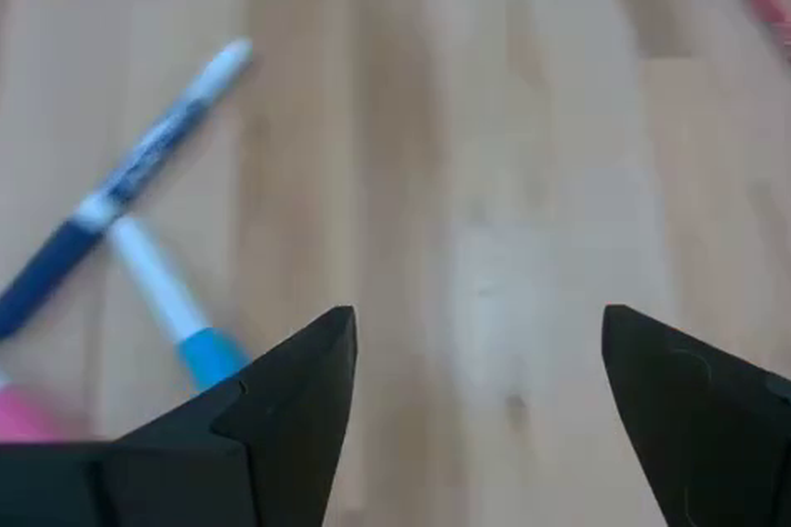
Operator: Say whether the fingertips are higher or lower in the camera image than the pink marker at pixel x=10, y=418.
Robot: The fingertips are higher in the camera image.
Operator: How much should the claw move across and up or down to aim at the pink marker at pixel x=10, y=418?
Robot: It needs 14.0 cm left and 5.7 cm down.
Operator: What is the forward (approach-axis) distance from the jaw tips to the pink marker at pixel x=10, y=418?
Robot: 3.8 cm.
